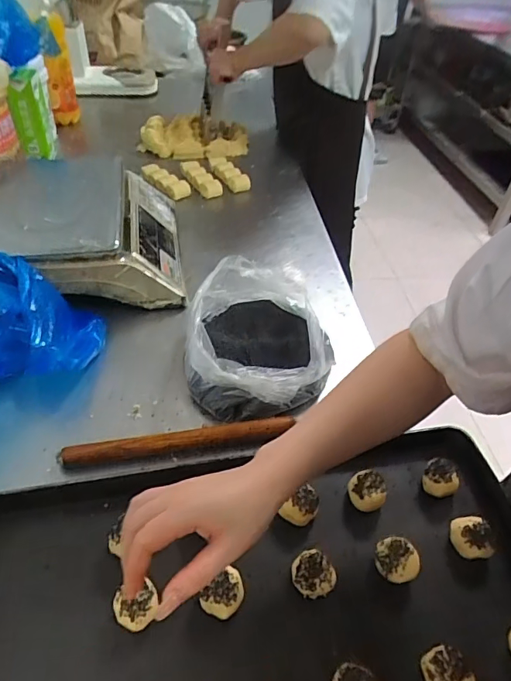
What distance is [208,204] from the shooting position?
1.099 meters

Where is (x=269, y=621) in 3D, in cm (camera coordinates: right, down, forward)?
(1.5, 28.9, 48.0)

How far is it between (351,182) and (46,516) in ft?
4.037

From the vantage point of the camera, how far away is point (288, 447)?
404mm

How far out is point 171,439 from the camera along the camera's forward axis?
0.578 meters

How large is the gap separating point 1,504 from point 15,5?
0.929 meters

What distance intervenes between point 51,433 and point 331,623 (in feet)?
1.290

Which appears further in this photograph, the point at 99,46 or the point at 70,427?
the point at 99,46

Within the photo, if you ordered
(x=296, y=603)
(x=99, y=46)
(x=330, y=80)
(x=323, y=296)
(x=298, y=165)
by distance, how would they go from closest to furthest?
(x=296, y=603) → (x=323, y=296) → (x=330, y=80) → (x=298, y=165) → (x=99, y=46)

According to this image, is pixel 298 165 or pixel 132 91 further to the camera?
pixel 132 91

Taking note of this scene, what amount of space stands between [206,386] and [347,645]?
331mm

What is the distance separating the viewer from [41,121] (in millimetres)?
1069

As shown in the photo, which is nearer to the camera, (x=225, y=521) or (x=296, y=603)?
(x=225, y=521)

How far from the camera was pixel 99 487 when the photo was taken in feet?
1.744

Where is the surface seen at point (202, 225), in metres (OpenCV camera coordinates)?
(-0.121, -0.262, 1.064)

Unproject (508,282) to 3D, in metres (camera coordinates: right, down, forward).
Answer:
(0.163, -0.037, 0.301)

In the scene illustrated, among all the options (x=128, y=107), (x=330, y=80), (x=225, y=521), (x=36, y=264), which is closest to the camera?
(x=225, y=521)

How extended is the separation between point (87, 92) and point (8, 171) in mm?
803

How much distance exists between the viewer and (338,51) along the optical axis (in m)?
1.098

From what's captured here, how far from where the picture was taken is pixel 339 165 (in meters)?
1.364

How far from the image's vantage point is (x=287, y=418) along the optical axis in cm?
60.7

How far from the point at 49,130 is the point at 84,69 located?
0.514 metres

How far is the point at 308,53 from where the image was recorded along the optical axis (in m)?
1.052
